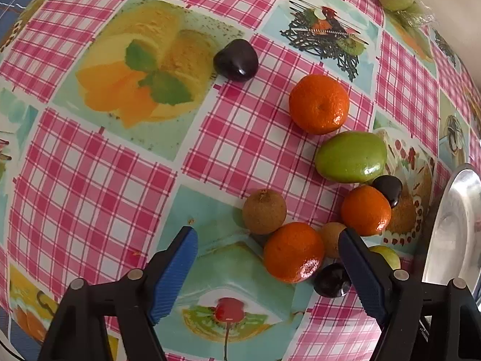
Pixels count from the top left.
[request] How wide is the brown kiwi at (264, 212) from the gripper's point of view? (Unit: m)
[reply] 0.025m
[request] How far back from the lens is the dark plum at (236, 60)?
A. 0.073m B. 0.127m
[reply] B
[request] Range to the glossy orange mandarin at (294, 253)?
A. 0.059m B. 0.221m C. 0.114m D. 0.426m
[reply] C
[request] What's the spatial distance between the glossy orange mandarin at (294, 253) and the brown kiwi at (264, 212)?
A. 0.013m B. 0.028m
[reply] B
